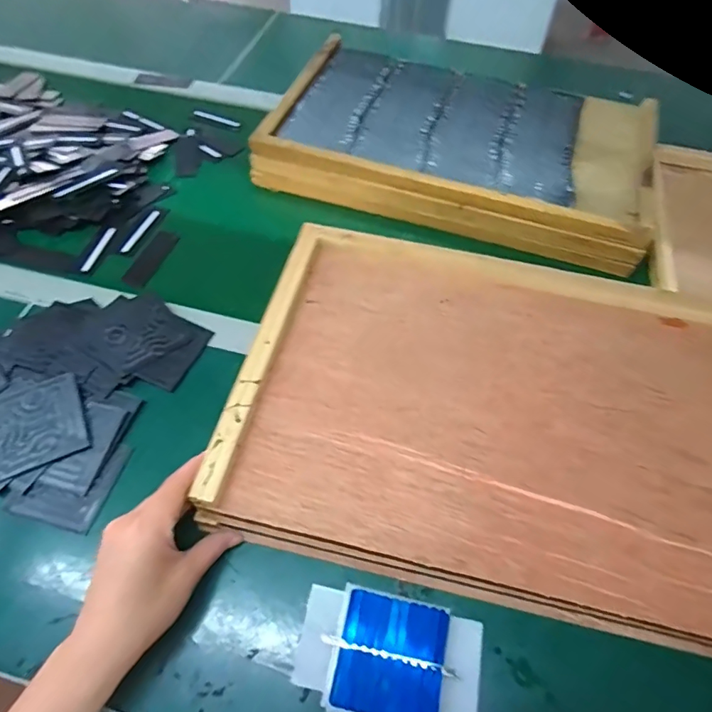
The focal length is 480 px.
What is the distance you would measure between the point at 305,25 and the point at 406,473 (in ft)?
3.116

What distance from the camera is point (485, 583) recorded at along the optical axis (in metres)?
0.346

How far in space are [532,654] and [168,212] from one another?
0.603 meters

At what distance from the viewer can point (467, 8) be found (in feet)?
6.583

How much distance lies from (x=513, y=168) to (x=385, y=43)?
0.620 m

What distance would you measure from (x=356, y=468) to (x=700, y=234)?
0.577 metres

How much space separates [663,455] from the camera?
15.53 inches

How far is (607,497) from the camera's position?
375mm

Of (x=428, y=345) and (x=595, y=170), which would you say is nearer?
(x=428, y=345)

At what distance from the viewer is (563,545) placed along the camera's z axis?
0.355m

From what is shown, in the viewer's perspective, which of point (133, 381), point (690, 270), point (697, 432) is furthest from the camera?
point (690, 270)

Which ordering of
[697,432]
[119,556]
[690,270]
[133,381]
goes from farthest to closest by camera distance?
[690,270] → [133,381] → [697,432] → [119,556]

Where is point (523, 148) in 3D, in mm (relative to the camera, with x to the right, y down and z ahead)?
(221, -275, 628)

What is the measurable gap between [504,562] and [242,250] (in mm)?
443

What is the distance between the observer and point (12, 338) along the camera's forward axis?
482 millimetres

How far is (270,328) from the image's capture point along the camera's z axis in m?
0.430

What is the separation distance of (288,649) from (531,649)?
0.181 m

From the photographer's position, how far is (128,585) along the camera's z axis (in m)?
0.308

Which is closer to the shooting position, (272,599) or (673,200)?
(272,599)

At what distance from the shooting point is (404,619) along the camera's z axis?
341mm

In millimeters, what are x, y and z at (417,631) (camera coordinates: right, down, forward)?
(44, 196, 338)

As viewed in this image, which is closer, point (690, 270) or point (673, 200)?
point (690, 270)

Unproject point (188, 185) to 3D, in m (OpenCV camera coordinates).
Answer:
(-0.227, -0.232, 0.645)
